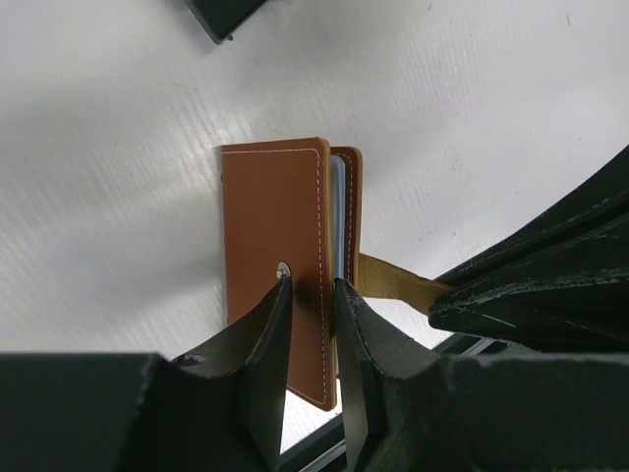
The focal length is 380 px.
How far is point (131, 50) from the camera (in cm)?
16.2
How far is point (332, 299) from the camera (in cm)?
13.8
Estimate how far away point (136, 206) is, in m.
0.175
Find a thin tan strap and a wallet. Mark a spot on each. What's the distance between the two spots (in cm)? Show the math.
Thin tan strap: pixel (380, 279), depth ~ 15.4 cm
Wallet: pixel (291, 192), depth ~ 14.1 cm
Offset across the image ~ 4.8 cm
Depth offset = 15.4 - 14.1 = 1.3 cm
Straight-line distance = sqrt(offset across the image**2 + depth offset**2) = sqrt(4.8**2 + 1.3**2) = 5.0 cm
